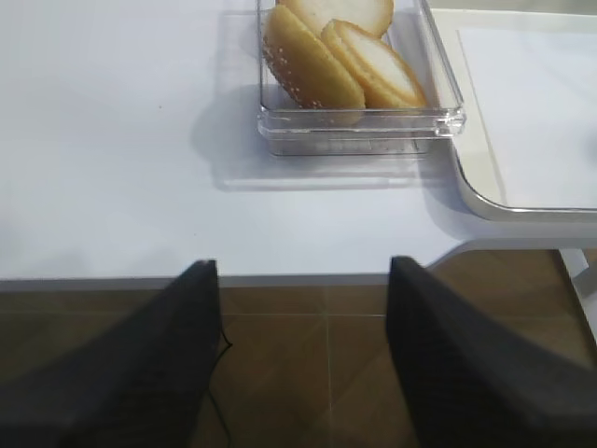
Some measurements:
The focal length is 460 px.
1. Check whether point (492, 177) lies at a greater depth than point (234, 317). Answer in JSON.
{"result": false}
2. Could you tell me how far apart point (232, 369) and point (301, 273) really are? Answer in cm. Answer in JSON.
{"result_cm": 72.2}
3. For this image, determine the depth of point (186, 183). Answer in cm. Answer in JSON.
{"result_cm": 27.9}
